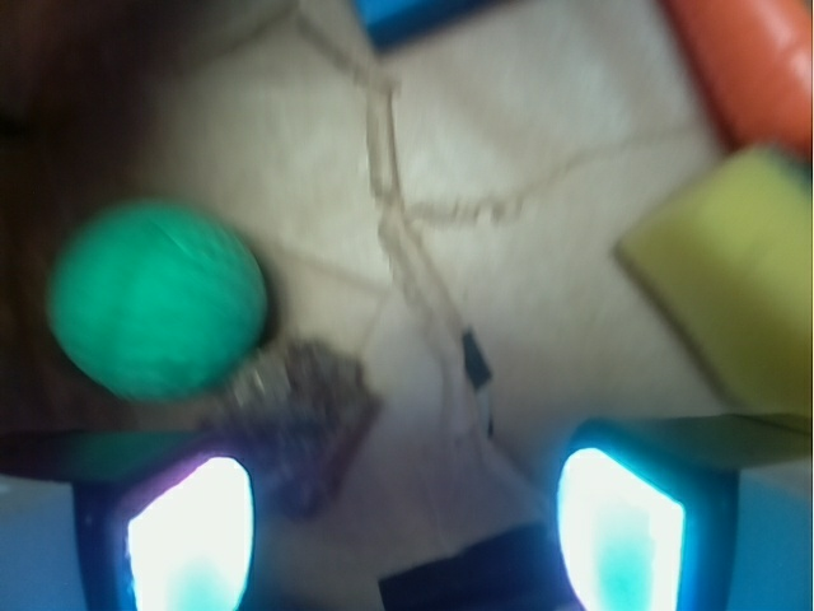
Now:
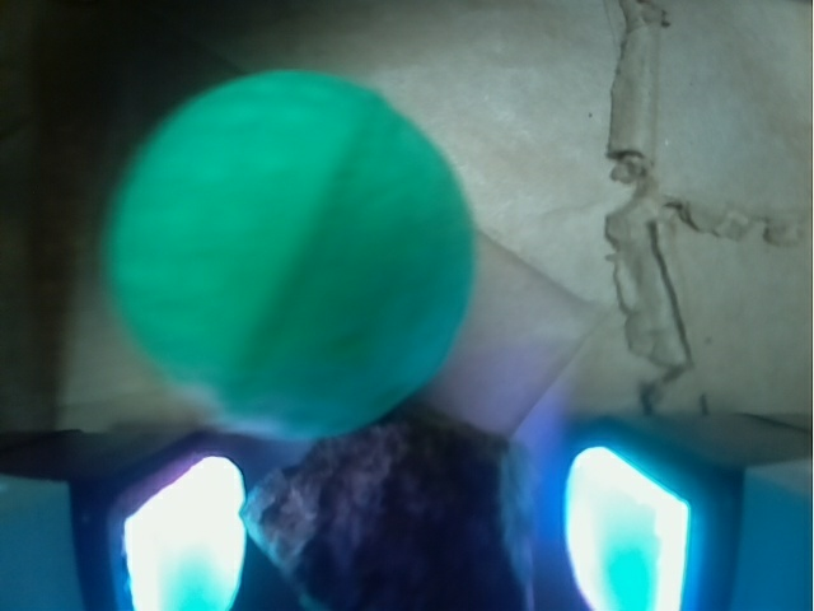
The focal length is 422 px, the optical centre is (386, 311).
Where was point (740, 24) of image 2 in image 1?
[454, 72]
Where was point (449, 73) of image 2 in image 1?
[265, 160]
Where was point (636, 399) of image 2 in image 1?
[422, 342]
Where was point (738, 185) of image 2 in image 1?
[465, 188]
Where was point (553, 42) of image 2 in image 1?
[325, 125]
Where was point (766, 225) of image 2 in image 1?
[491, 212]
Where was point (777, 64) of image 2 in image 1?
[486, 92]
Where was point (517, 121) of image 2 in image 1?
[312, 182]
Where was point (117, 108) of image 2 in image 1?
[71, 222]
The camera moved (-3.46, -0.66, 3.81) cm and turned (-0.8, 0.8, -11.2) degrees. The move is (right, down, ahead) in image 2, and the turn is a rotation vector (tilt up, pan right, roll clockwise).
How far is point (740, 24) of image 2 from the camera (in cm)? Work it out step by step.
Same point in image 1: (454, 72)
Lens distortion: too large to triangulate
Depth ≈ 6.2 cm
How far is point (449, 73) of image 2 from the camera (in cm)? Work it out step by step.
Same point in image 1: (265, 160)
Lens distortion: small
Corrected for the turn = (265, 160) rotated by (0.8, -0.8, 11.2) degrees = (291, 131)
Parallax in x = 291 - 449 = -158 px
Pixels from centre = 291 - 386 = -95 px
Depth = (focal length * move right - pixels from centre * move ahead) / parallax = (422 * (-3.46) - (-95) * 3.81) / (-158) = (-1460.12 - (-361.95)) / (-158) = -1098.17 / (-158) = 7.0 cm
